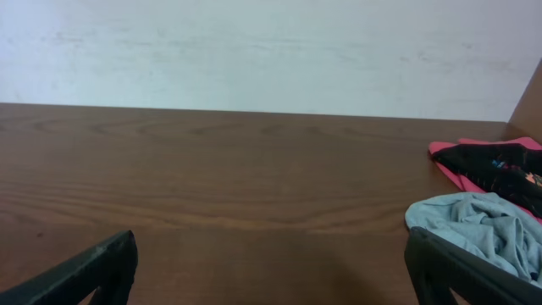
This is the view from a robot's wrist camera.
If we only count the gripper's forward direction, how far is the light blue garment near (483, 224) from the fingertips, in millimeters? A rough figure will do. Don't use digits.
one hundred fifty-seven millimetres
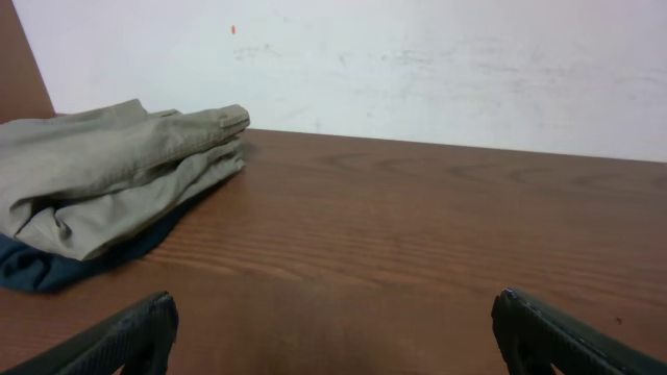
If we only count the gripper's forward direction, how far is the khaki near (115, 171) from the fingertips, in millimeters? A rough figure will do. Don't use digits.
two hundred nineteen millimetres
